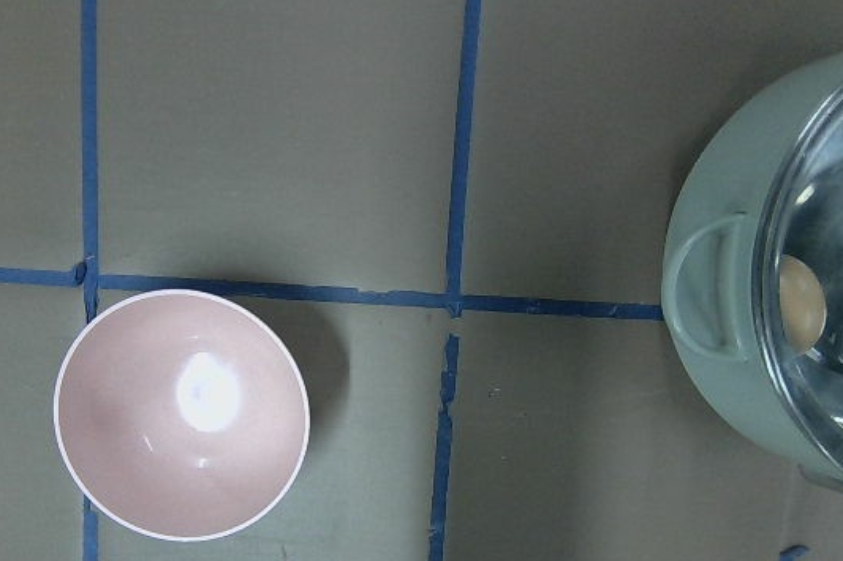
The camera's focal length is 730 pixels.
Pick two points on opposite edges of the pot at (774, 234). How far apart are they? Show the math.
Real span ≈ 19.9 cm
Edges: (771, 86), (771, 449)
Span in the image = 449 - 86 = 363 px
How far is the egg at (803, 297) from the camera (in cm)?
40.6
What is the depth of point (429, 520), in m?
0.502
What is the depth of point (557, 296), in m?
0.478
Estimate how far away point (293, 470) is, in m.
0.424
